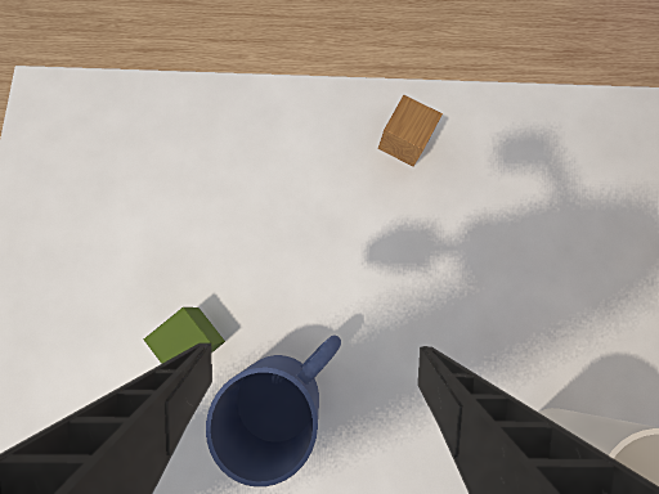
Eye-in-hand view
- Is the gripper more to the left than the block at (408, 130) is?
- Yes.
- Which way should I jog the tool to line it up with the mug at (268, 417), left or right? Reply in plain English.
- For the mug at (268, 417), it's left.
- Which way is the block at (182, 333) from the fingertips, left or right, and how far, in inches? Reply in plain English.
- Maybe 4.0 in to the left.
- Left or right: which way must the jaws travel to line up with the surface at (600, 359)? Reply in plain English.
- Going by the photo, right.
